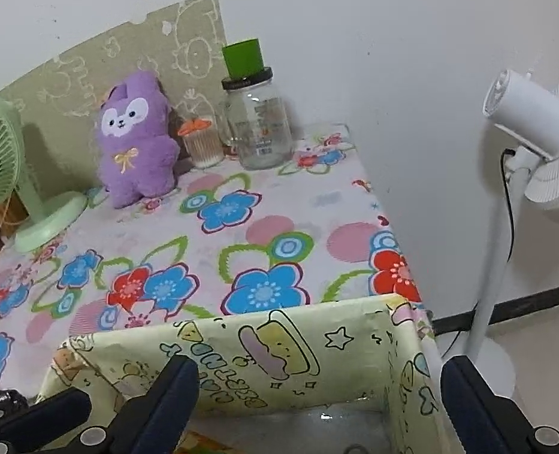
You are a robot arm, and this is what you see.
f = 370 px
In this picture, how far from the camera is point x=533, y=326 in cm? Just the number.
95.4
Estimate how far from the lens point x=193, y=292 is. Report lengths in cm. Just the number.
34.7
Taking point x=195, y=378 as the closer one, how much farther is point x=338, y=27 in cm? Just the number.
43.9
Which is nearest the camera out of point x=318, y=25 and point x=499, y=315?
point x=318, y=25
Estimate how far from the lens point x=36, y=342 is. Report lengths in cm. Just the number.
34.5
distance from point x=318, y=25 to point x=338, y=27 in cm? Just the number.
3.3
